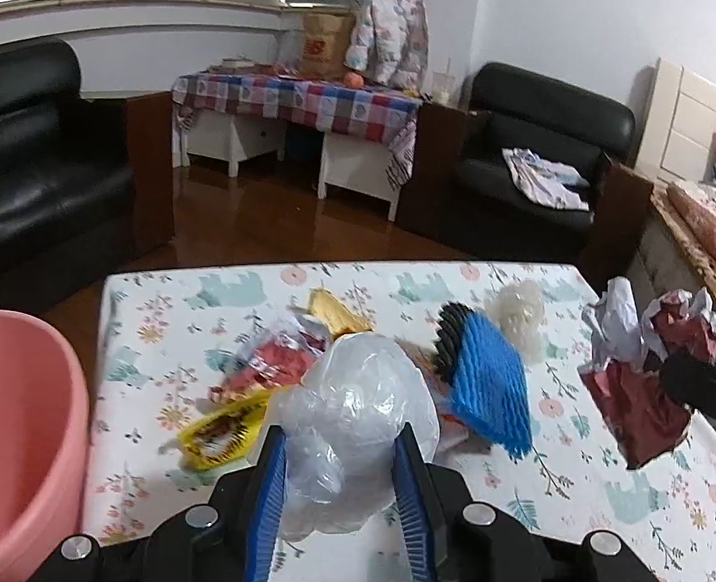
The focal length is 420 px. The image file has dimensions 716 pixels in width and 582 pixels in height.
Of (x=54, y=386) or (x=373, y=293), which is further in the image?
(x=373, y=293)

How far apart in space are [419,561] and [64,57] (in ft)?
5.972

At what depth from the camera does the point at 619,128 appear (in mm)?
1579

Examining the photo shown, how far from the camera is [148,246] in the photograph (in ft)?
4.236

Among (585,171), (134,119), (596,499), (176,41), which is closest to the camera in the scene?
(596,499)

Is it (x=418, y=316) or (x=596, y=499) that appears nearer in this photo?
(x=596, y=499)

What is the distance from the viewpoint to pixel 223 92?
6.021ft

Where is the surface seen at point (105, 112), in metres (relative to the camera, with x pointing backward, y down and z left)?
(-1.041, -0.563, 0.754)

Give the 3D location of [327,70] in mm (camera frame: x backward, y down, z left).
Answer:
(-1870, -1084, 137)

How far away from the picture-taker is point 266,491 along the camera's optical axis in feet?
0.285

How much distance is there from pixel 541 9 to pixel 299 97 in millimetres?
1302

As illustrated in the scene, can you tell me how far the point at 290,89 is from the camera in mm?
1698

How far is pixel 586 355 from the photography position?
1.189 ft

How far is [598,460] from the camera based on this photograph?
0.254 m

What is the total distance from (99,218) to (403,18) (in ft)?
5.244

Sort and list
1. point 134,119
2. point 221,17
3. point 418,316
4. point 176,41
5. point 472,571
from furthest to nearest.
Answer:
1. point 221,17
2. point 176,41
3. point 134,119
4. point 418,316
5. point 472,571

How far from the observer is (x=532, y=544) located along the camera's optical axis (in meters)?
0.064

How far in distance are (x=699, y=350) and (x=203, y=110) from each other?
2283 millimetres

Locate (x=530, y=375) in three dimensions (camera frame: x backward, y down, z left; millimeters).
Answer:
(-327, 68, -144)

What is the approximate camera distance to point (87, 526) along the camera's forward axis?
15.6 cm

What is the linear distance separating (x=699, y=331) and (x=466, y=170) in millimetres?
1471

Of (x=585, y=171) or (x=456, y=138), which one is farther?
(x=585, y=171)

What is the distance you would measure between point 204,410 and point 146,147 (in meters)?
1.146
